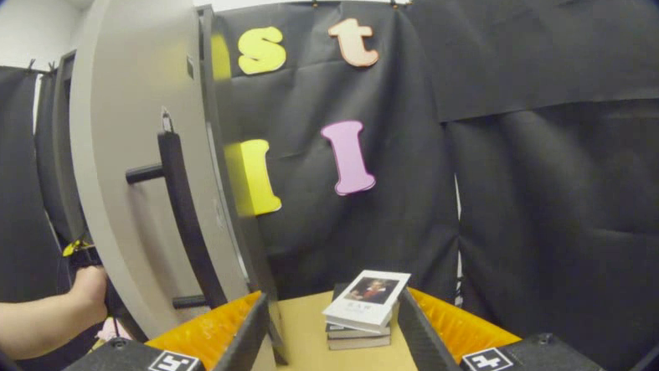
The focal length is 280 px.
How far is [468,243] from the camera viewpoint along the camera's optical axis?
1.02 meters

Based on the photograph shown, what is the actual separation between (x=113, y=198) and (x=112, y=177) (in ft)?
0.04

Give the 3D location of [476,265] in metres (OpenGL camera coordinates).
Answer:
(0.634, -0.388, -0.982)

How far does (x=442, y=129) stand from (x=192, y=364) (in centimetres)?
113.4

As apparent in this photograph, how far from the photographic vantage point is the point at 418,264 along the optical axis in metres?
1.03

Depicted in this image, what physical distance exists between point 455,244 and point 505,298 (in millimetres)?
370

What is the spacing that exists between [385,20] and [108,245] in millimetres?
1307

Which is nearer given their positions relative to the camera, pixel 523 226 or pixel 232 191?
pixel 232 191

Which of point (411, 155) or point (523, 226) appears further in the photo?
point (411, 155)

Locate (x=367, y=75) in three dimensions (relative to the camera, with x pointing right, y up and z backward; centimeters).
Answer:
(15.3, 50.6, -99.7)

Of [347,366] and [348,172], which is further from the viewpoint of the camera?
[348,172]

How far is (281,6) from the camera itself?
95.8 centimetres

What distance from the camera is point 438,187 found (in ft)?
3.36

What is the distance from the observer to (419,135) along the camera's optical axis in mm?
1019

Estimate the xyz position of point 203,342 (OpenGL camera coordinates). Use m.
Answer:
(-0.054, -0.076, -0.086)

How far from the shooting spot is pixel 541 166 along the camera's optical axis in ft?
2.09

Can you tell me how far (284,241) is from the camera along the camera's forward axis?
0.89 m

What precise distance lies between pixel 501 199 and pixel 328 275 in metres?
0.72

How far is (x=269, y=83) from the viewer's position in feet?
3.19

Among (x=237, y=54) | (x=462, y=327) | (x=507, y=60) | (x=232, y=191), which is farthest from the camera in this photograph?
(x=237, y=54)

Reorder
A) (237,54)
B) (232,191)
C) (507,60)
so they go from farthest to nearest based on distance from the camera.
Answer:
(237,54) > (507,60) > (232,191)

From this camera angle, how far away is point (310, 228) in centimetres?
91.6

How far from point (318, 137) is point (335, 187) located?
218mm
